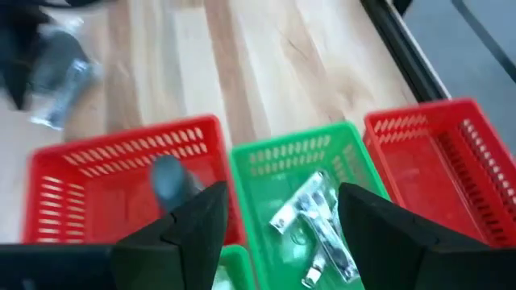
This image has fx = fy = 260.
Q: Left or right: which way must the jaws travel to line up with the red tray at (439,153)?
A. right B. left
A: A
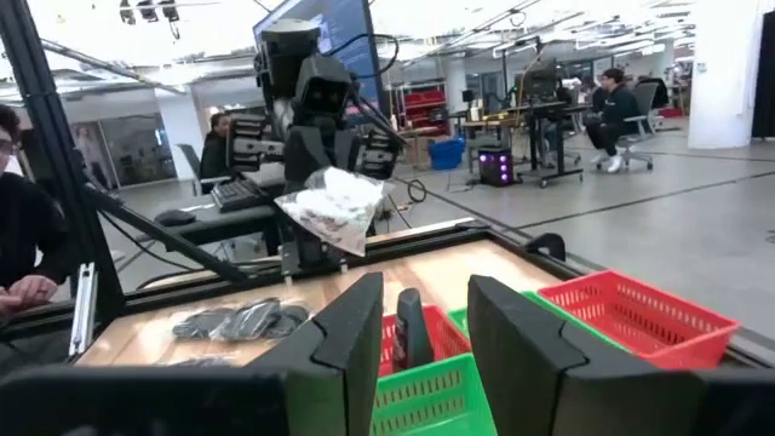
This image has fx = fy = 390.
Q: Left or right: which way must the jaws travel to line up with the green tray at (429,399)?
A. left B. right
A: B
